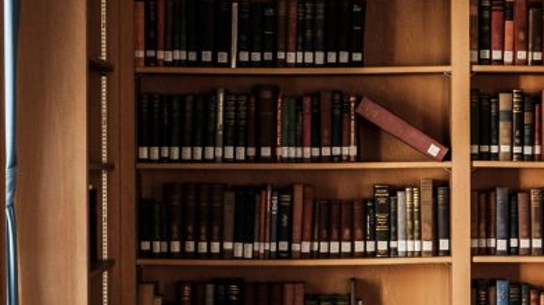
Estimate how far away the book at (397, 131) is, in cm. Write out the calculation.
Edge pixels: (356, 102), (447, 158)
True size ≈ 37.1 cm
Size in the image = √((447 − 356)² + (158 − 102)²) = 107 px
Focal length ≈ 1290 px
Distance from the camera = focal length × true size ÷ size in the image = 1290 × 37.1 ÷ 107 = 447.3 cm
